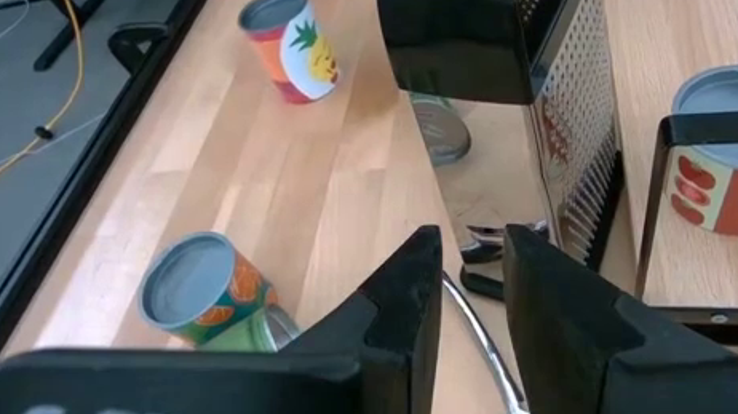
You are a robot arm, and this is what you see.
Q: What is the green can at pixel 205,290's position relative to the fingertips, in the tool frame? [centimeters]
A: 14.3 to the left, 12.9 down, 17.1 forward
Q: What's the forward offset of the metal utensil at pixel 497,362 from the fingertips along the tool axis? [centimeters]
A: 13.2
Q: State the lateral offset of the metal utensil at pixel 497,362 with respect to the gripper tips. [centimeters]
A: 3.1 to the right
Q: My hand camera: how far up or down to the metal utensil at pixel 497,362 from my aim? [centimeters]
A: 14.9 down
